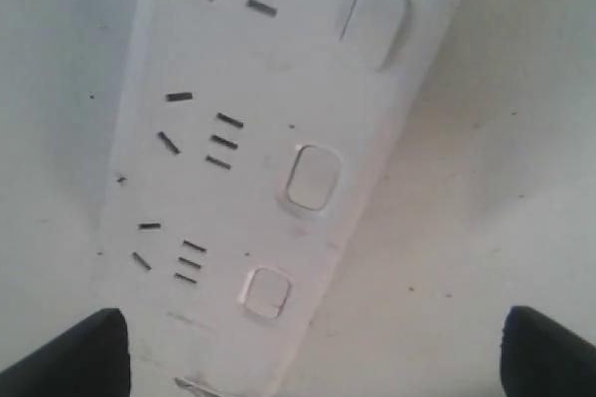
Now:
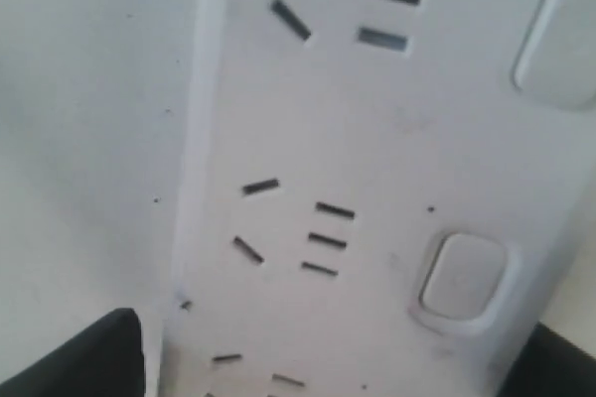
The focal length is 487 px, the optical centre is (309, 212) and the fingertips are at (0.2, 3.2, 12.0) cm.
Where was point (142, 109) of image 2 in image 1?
[83, 22]
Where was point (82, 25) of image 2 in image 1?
out of view
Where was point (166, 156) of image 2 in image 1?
[100, 62]
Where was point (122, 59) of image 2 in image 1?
out of view
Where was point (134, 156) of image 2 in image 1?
[74, 59]
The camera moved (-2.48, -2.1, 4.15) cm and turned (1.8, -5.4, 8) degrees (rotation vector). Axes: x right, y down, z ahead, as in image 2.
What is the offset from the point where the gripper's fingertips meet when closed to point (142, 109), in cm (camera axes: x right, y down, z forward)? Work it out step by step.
In image 1: (83, 22)
Lens distortion: small
Corrected for the turn = (83, 22) rotated by (-1.8, 5.4, -8) degrees = (117, 75)
Shift in y = 75 − 109 = -34 px
Pixels from centre = 75 − 212 = -137 px
Depth = (focal length × move down − pixels from centre × move ahead) / shift = (487 × (-2.1) − (-137) × 4.15) / (-34) = (-1022.7 − (-568.55)) / (-34) = -454.15 / (-34) = 13.4 cm
Right of the camera = (x − centre x) × depth / focal length = (142 − 309) × 13.4 / 487 = -4.6 cm
Down from the camera = (y − centre y) × depth / focal length = (109 − 212) × 13.4 / 487 = -2.8 cm
Offset = (right, down, depth) − fingertips = (-4.6, -2.8, 13.4) − (0.2, 3.2, 12.0) = (-4.8, -6.0, 1.4) cm
Between the fingers? no
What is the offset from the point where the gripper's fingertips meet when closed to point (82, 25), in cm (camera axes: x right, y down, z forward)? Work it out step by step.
In image 1: out of view, so can't triangulate
Depth by eye ≈ 12.2 cm
Right of the camera = (x − centre x) × depth / focal length = (82 − 309) × 12.2 / 487 = -5.7 cm
Down from the camera = (y − centre y) × depth / focal length = (25 − 212) × 12.2 / 487 = -4.7 cm
Offset = (right, down, depth) − fingertips = (-5.7, -4.7, 12.2) − (0.2, 3.2, 12.0) = (-5.9, -7.9, 0.2) cm
Between the fingers? no
